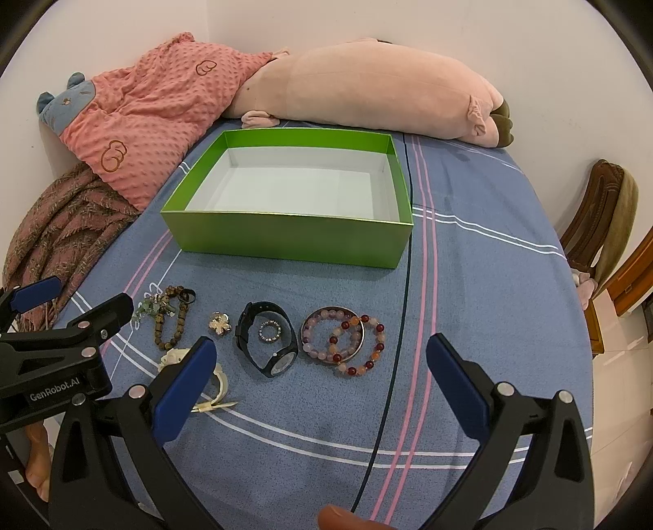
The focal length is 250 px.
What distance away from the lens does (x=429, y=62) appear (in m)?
0.37

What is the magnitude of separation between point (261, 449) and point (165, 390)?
0.16 meters

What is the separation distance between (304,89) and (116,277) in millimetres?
503

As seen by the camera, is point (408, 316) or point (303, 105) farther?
point (303, 105)

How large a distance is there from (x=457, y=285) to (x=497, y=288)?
6.5cm

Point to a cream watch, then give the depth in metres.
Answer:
(216,381), 0.204 metres

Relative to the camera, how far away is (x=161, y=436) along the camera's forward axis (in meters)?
0.05

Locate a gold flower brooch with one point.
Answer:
(220, 324)

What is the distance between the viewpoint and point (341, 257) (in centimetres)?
27.6

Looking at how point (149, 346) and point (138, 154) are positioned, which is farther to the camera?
point (138, 154)

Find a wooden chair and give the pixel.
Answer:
[600, 216]

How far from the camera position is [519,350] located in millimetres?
217

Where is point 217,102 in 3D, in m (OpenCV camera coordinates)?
(-0.240, -0.375, 0.451)

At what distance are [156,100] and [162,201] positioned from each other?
25.2cm

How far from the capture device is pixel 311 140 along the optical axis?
14.24 inches

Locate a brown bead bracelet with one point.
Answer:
(172, 322)

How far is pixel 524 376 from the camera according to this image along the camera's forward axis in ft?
0.65

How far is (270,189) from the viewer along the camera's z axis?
365 millimetres

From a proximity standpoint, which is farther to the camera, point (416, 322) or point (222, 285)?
point (222, 285)

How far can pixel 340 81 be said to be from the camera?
1.378 ft

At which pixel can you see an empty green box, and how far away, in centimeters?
[286,237], 25.6 centimeters

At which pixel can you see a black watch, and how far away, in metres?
[267,343], 0.232 metres

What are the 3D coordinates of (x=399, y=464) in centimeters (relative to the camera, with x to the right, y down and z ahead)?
(6.7, 17.4, 16.1)
